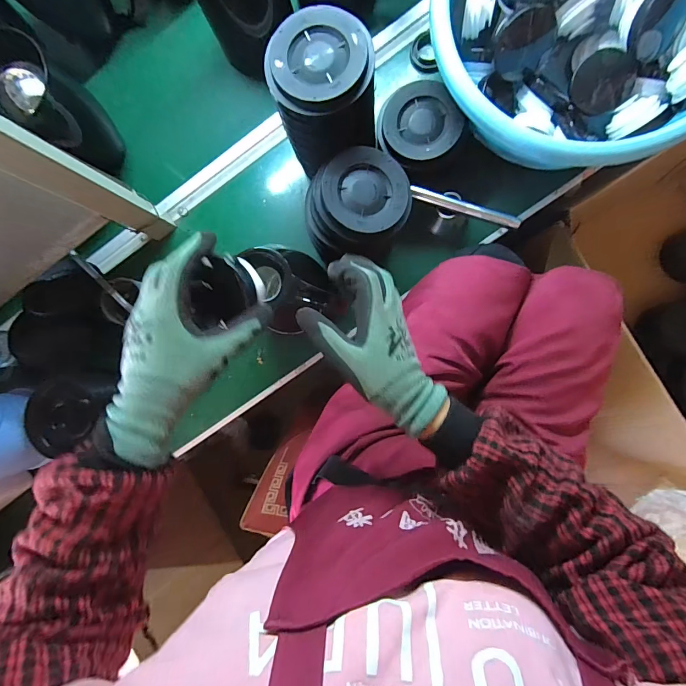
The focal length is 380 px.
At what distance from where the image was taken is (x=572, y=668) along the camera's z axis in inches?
7.91

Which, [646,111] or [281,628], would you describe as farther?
[646,111]

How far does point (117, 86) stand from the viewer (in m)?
0.605

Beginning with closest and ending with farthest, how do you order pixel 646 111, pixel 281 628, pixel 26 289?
pixel 281 628
pixel 646 111
pixel 26 289

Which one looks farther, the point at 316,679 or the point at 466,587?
the point at 466,587

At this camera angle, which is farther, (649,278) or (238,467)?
(238,467)

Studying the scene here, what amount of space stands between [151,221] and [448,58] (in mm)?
463

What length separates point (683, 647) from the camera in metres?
0.221

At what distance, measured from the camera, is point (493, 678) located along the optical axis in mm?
178

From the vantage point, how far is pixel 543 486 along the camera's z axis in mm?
315

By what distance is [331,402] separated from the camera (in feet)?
1.882

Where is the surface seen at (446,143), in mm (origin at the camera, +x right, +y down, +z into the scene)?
(137, -264, 507)

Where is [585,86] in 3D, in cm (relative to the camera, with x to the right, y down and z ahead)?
(32.8, -34.6, 51.7)

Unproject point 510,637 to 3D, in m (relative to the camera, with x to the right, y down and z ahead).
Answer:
(0.086, 0.152, 0.197)

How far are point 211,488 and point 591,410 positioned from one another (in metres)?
1.115

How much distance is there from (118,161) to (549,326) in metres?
0.703

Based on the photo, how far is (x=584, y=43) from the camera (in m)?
0.505

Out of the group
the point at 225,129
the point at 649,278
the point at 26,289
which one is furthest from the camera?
the point at 649,278

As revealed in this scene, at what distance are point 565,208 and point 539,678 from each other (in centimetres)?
60.4

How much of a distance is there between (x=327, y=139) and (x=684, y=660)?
55.8 centimetres

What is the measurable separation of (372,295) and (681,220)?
3.045 ft

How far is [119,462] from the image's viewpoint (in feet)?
0.952

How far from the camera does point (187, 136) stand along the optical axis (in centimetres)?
65.3
